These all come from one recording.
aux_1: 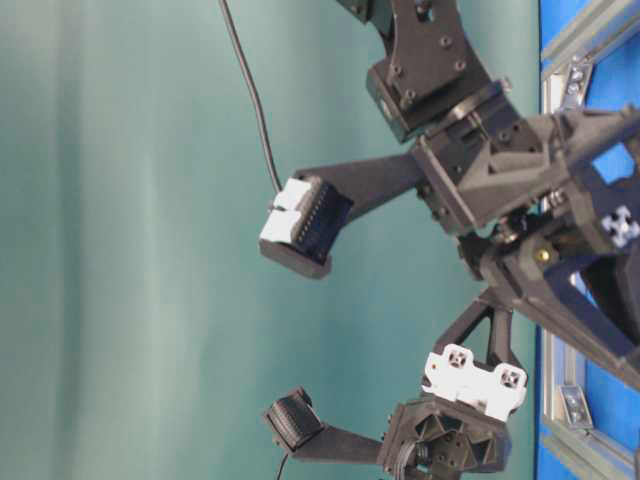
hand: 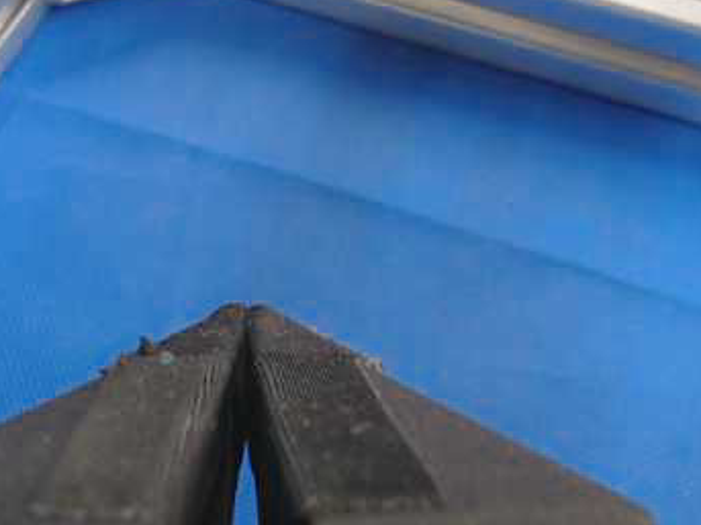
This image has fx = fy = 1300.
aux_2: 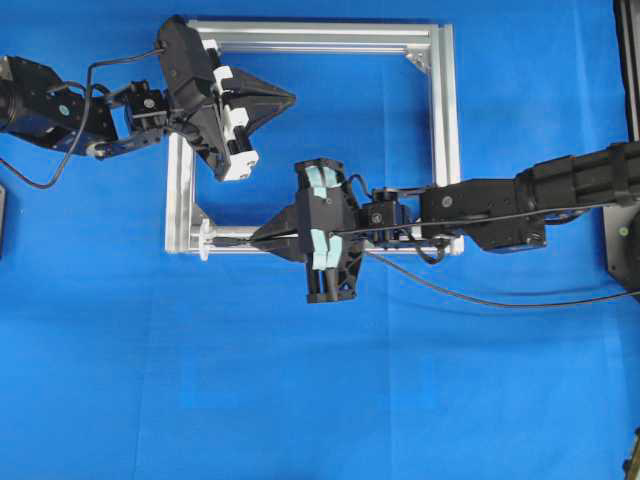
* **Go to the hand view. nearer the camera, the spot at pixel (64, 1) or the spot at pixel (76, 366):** The spot at pixel (76, 366)
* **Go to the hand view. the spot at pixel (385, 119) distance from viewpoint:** 33.2 centimetres
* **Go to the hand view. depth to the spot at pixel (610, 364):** 29.0 centimetres
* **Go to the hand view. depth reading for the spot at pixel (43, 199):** 30.0 centimetres
